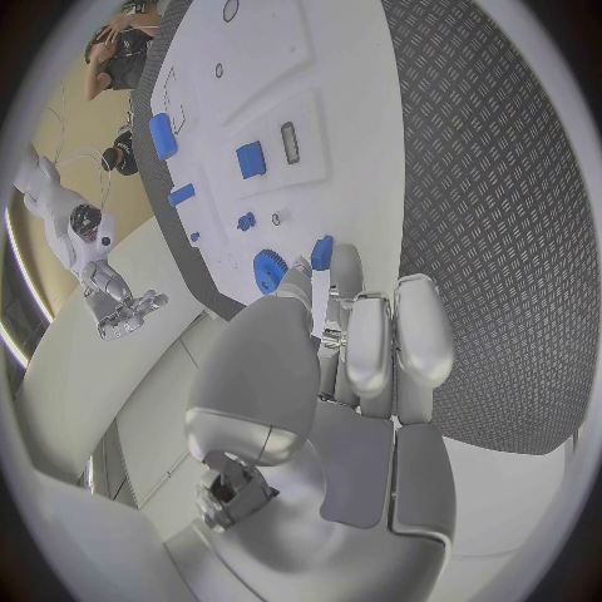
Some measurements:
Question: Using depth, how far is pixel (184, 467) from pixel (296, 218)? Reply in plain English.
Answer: The vector from pixel (184, 467) to pixel (296, 218) has a length of 114.3cm.

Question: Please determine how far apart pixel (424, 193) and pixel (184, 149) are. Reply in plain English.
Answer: Taking depth into account, pixel (424, 193) and pixel (184, 149) are 30.0cm apart.

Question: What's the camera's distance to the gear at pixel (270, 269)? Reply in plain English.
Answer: In this image, the depth of the gear at pixel (270, 269) is roughly 19.5cm.

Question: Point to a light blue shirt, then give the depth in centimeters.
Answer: The camera can't see the light blue shirt from here.

